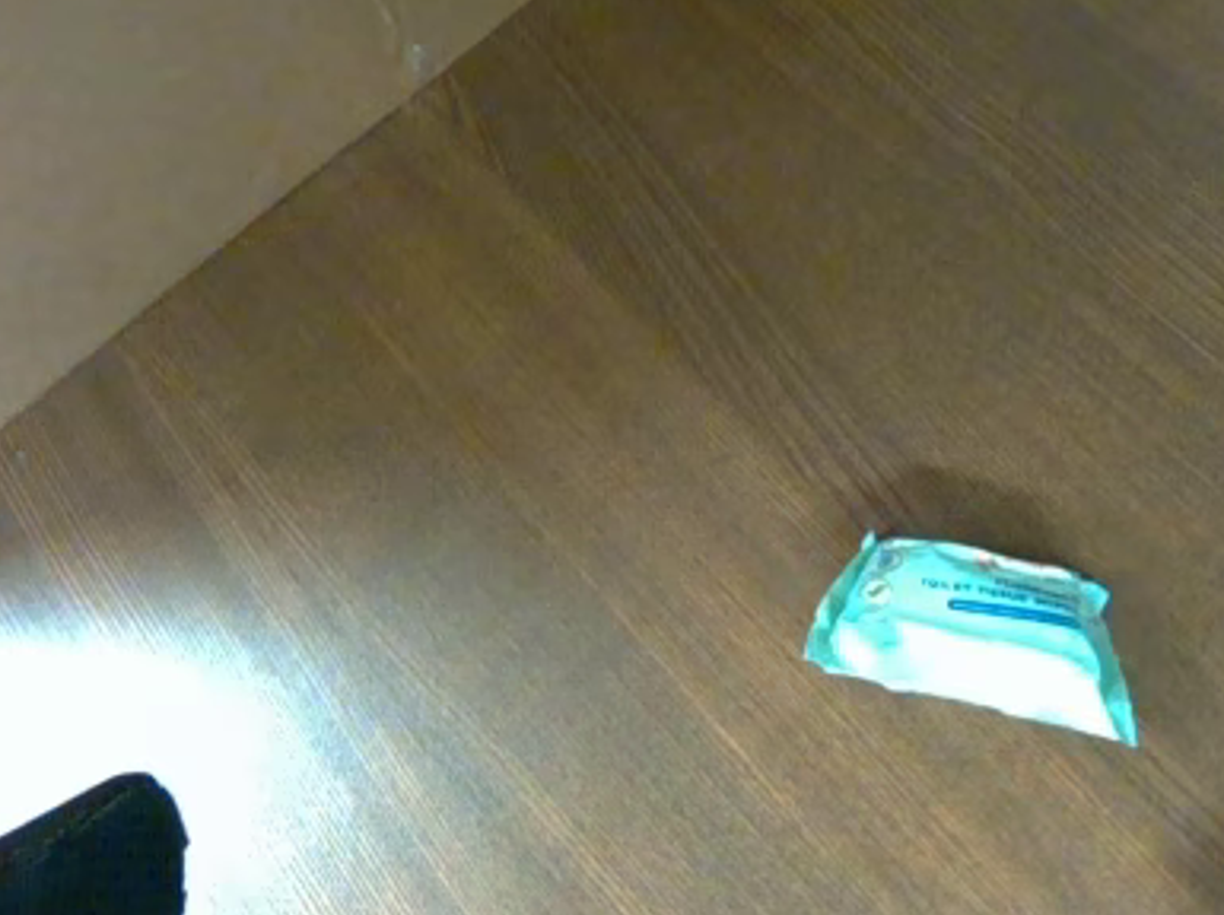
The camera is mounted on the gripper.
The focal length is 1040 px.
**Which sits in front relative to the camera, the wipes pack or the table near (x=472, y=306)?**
wipes pack

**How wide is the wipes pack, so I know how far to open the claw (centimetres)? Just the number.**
5.9

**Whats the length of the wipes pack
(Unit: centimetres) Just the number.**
11.3

